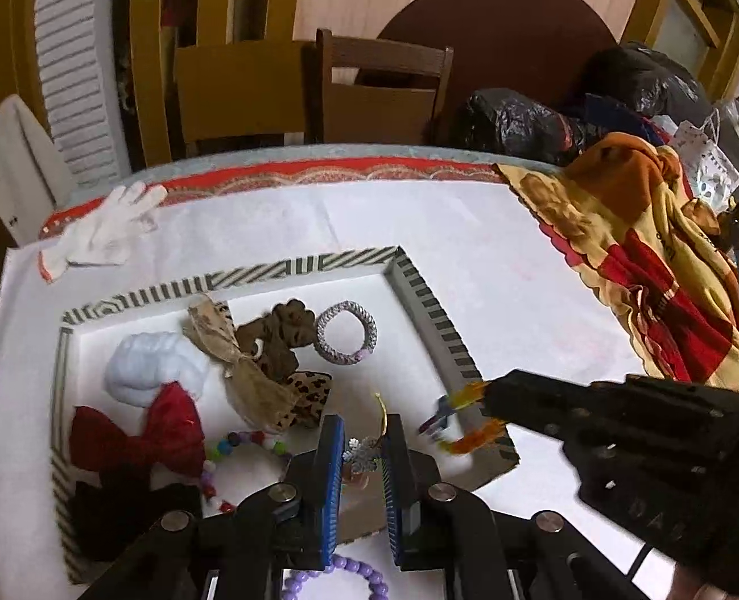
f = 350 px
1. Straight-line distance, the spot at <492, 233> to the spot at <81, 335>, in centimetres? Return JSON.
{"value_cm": 50.0}
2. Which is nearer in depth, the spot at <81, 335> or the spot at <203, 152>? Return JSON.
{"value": "spot at <81, 335>"}
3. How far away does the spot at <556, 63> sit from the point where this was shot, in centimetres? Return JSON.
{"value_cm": 93.0}
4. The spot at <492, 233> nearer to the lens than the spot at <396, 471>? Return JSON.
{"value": false}
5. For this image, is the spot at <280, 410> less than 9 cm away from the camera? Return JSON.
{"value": false}
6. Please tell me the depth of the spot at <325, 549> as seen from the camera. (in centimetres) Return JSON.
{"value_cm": 6.1}
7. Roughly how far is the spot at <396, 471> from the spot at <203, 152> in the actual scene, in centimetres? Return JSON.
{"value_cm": 98.5}
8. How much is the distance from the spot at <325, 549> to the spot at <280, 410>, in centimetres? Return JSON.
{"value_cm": 16.4}
